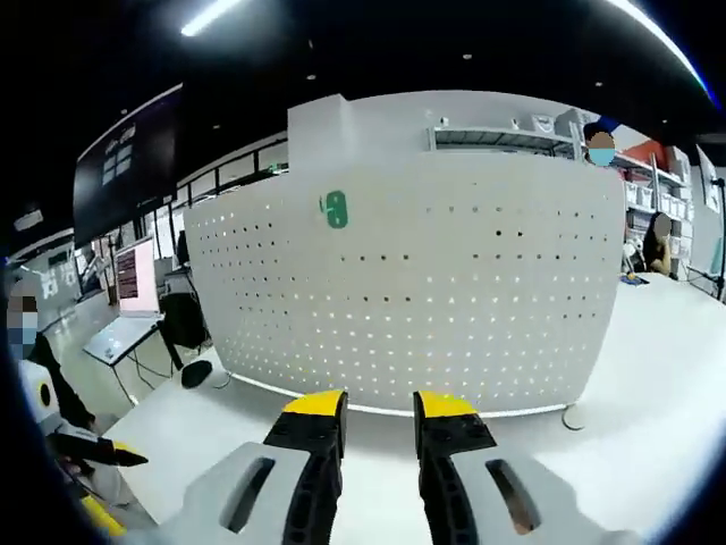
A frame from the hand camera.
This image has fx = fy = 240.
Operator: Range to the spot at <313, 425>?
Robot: ~7.3 centimeters
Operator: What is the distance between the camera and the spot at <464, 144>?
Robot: ~219.6 centimeters
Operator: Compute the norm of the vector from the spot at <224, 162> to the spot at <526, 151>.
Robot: ~494.2 centimeters
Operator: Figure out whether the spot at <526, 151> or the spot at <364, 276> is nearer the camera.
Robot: the spot at <364, 276>
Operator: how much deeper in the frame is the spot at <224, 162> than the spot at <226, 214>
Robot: ~320.4 centimeters
